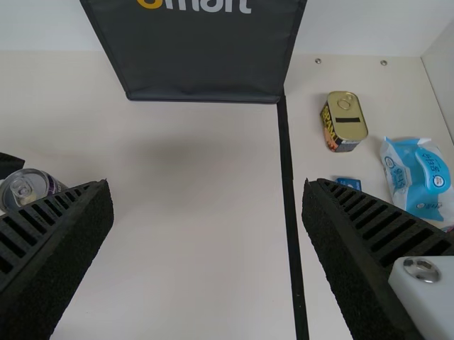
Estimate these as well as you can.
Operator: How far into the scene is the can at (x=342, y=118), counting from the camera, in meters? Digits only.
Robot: 0.473
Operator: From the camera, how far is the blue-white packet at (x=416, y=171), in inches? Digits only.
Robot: 16.6
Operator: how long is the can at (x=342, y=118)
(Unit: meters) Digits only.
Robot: 0.111
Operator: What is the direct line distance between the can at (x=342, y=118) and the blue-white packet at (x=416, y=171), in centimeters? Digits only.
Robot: 13.9
